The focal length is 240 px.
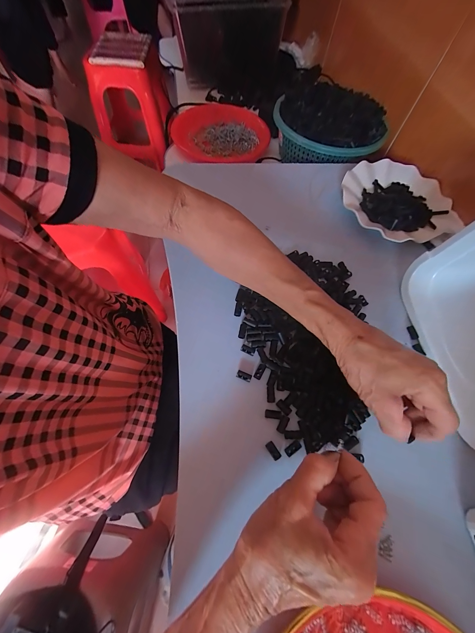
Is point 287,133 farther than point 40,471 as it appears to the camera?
Yes

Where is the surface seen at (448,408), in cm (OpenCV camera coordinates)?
(17.0, 7.4, 19.7)

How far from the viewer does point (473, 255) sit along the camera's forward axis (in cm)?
30.7

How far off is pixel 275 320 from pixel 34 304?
0.811 ft

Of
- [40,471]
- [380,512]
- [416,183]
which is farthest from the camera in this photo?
[416,183]

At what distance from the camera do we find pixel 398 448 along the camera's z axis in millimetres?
285

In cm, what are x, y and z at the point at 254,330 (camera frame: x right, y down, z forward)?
(2.2, 1.8, 31.8)

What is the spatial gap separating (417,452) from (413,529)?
7.5cm

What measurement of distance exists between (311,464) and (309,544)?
4.5 centimetres

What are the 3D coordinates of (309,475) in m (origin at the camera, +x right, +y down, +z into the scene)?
(0.053, 0.117, 0.180)

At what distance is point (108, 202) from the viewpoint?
0.20m

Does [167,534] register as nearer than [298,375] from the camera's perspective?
No

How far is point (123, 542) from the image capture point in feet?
2.18

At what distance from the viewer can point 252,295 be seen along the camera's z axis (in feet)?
1.12

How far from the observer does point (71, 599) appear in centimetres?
48.0

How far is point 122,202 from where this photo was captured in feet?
0.68

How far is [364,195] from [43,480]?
568mm

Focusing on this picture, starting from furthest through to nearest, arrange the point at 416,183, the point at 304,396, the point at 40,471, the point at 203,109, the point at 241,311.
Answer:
the point at 203,109
the point at 416,183
the point at 241,311
the point at 304,396
the point at 40,471

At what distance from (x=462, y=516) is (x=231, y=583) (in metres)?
0.25

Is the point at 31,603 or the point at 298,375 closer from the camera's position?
the point at 298,375

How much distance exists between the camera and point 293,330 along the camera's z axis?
1.052 ft

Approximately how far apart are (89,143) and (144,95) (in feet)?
5.01

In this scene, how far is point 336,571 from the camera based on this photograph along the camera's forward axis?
0.484 feet
